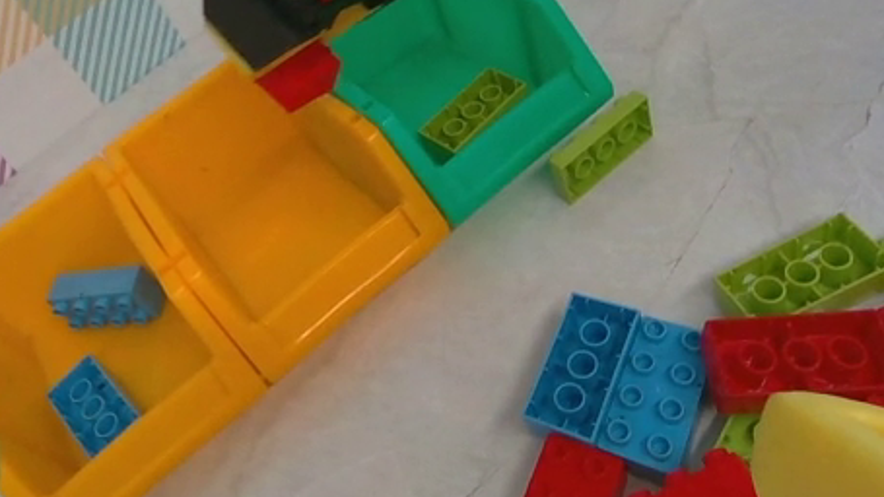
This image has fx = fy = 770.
(1) If the red lego at (834,354) slid into the blue lego at (88,398), which way would the blue lego at (88,398) get knocked from the camera's view, right or left?
Solution: left
(2) After img = np.fliplr(img), which side of the red lego at (834,354) is the blue lego at (88,398) on, left or right?
Solution: right
